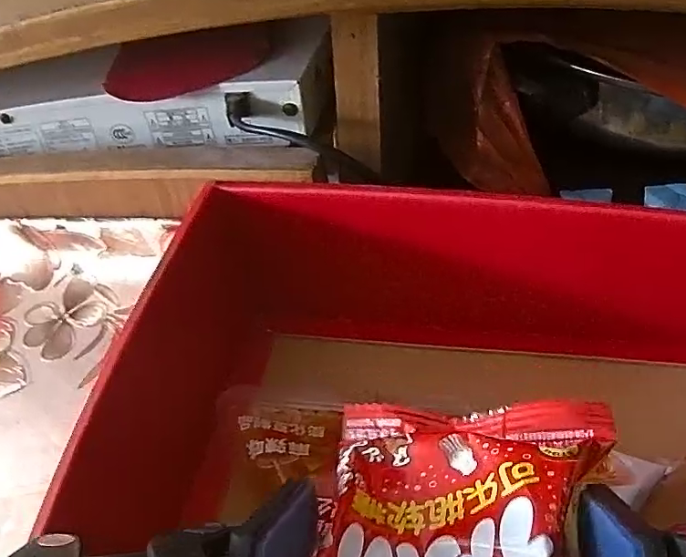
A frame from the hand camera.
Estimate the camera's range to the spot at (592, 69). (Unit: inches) 13.5 in
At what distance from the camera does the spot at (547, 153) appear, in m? 0.367 m
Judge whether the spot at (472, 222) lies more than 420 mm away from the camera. nope
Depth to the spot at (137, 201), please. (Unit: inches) 11.9 in
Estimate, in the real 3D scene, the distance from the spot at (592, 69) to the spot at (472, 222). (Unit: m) 0.173 m
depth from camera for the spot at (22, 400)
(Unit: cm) 27.1 cm
